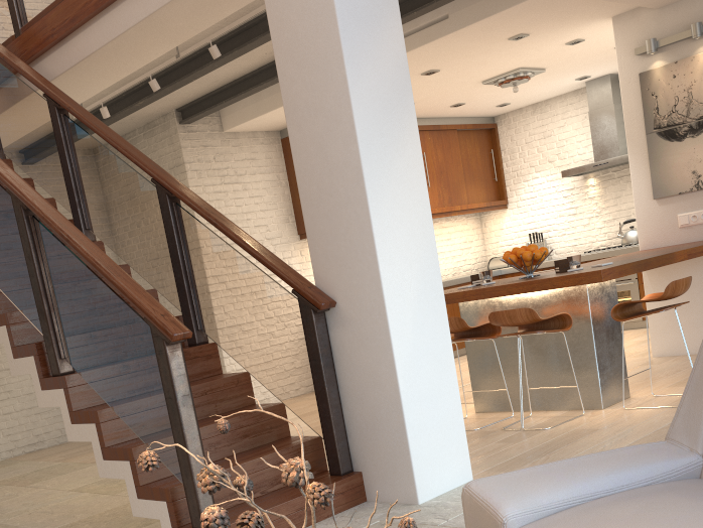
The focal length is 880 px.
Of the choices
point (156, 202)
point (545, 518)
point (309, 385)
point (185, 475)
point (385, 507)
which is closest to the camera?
point (545, 518)

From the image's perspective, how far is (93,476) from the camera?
662cm

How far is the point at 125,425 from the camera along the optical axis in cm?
432

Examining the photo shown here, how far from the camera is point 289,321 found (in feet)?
15.0

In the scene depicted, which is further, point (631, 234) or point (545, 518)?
point (631, 234)

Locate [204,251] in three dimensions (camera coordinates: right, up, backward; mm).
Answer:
(-823, 69, -4994)

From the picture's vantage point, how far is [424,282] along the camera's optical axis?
4415 mm

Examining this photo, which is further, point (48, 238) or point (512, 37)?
point (512, 37)

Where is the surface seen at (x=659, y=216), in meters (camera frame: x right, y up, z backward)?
(2.53, 0.36, -7.66)

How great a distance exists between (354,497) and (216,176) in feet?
17.5

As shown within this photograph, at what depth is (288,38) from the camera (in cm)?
444

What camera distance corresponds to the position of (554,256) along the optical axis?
37.6 feet

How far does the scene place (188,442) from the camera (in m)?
3.76

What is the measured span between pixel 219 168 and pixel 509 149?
4.29 metres

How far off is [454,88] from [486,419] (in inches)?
171

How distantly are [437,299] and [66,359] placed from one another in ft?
6.30

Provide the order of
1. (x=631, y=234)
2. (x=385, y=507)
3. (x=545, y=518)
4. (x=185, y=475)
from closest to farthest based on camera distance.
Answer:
1. (x=545, y=518)
2. (x=185, y=475)
3. (x=385, y=507)
4. (x=631, y=234)

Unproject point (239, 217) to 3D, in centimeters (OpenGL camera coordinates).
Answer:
(-115, 47, -921)

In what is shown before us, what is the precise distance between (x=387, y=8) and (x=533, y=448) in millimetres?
2448

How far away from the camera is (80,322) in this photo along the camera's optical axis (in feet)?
14.1

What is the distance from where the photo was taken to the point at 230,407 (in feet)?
15.8

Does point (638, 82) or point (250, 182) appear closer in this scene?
point (638, 82)

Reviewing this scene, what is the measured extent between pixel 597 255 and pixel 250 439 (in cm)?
678
